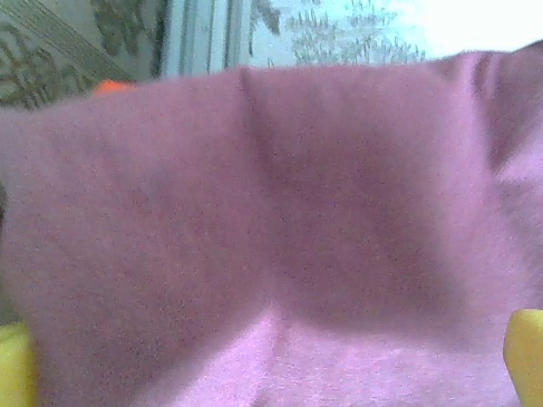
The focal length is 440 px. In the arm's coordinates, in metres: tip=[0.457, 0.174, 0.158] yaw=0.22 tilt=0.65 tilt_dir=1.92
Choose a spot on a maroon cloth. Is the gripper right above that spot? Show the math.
Maroon cloth: at (444, 178)
Where the gripper would land: (298, 311)
Gap right in the picture ~ 0.042 m
Gap up in the picture ~ 0.037 m
Picture right, in the arm's axes = (cos(yaw), sin(yaw)) = (cos(0.22), sin(0.22)) = (0.976, 0.218)
Picture up, in the arm's axes = (-sin(yaw), cos(yaw)) = (-0.218, 0.976)
Move = gap right * picture right + gap up * picture up = 0.042 * (0.976, 0.218) + 0.037 * (-0.218, 0.976) = (0.033, 0.045) m
Goal = tip + move = (0.457, 0.174) + (0.033, 0.045) = (0.490, 0.219) m
Distance to move = sqrt(0.033**2 + 0.045**2) = 0.056 m
Lined up (within 0.02 m)? 0.056 >= 0.02, so no
